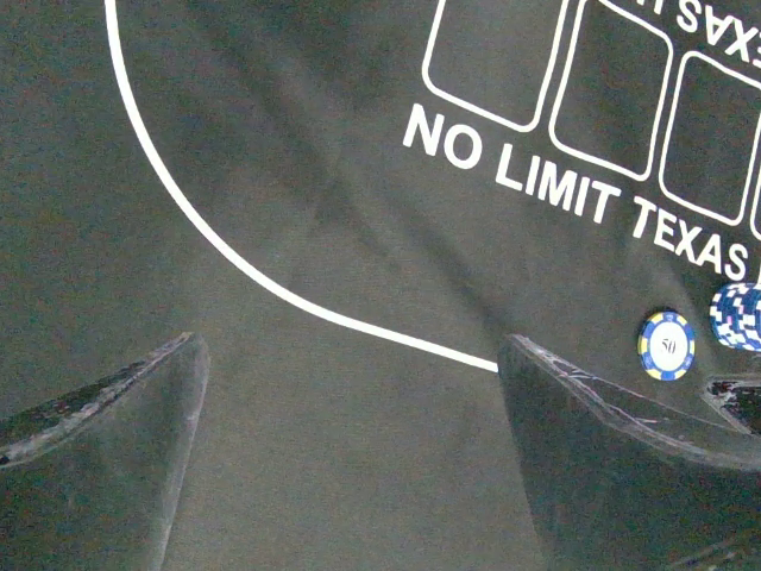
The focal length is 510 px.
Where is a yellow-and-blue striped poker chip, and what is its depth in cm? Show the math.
Pixel: (665, 336)
Edges: (666, 311), (666, 380)
Span in the image = 380 - 311 = 69 px
Actual span ≈ 4.0 cm
Distance from the camera = focal length * actual span / span in the image = 510 * 4.0 / 69 = 29.6 cm
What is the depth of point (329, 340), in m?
0.239
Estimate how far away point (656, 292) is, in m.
0.297
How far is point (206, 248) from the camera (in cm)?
22.4
